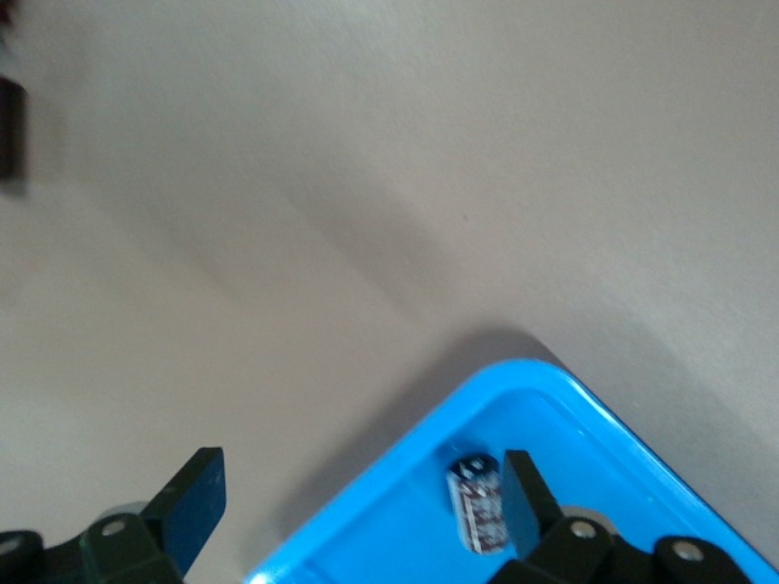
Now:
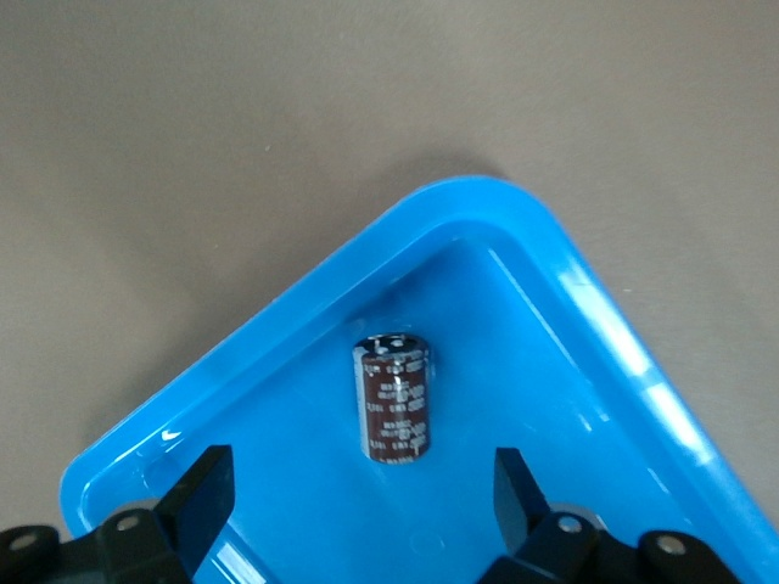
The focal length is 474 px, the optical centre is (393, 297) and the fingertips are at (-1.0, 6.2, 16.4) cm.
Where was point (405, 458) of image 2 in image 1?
[497, 549]
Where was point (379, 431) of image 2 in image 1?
[474, 531]
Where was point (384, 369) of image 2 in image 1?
[472, 489]
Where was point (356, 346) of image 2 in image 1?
[448, 471]
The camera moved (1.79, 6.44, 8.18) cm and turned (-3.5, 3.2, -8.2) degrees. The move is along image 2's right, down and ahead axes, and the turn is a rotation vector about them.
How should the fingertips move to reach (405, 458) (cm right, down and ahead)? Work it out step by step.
Match in image 1: (497, 549)
Lens distortion: small
Corrected for the turn = (497, 549) rotated by (3.5, -3.2, 8.2) degrees = (434, 521)
Disparity in y = 521 - 458 = 63 px
Pixels from centre = 521 - 297 = 224 px
Depth = (focal length * move down - pixels from centre * move ahead) / disparity = (474 * 6.44 - 224 * 8.18) / 63 = (3052.56 - 1832.32) / 63 = 1220.24 / 63 = 19.4 cm
Right of the camera = (x - centre x) * depth / focal length = (405 - 393) * 19.4 / 474 = 0.5 cm
Down from the camera = (y - centre y) * depth / focal length = (458 - 297) * 19.4 / 474 = 6.6 cm
Offset = (right, down, depth) - fingertips = (0.5, 6.6, 19.4) - (-1.0, 6.2, 16.4) = (1.5, 0.4, 3.0) cm
Between the fingers? no
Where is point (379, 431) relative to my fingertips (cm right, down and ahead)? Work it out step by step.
Match in image 1: (474, 531)
Lens distortion: small
Corrected for the turn = (474, 531) rotated by (3.5, -3.2, 8.2) degrees = (414, 502)
Disparity in y = 502 - 431 = 71 px
Pixels from centre = 502 - 297 = 205 px
Depth = (focal length * move down - pixels from centre * move ahead) / disparity = (474 * 6.44 - 205 * 8.18) / 71 = (3052.56 - 1676.9) / 71 = 1375.66 / 71 = 19.4 cm
Right of the camera = (x - centre x) * depth / focal length = (379 - 393) * 19.4 / 474 = -0.6 cm
Down from the camera = (y - centre y) * depth / focal length = (431 - 297) * 19.4 / 474 = 5.5 cm
Offset = (right, down, depth) - fingertips = (-0.6, 5.5, 19.4) - (-1.0, 6.2, 16.4) = (0.4, -0.7, 3.0) cm
Between the fingers? no
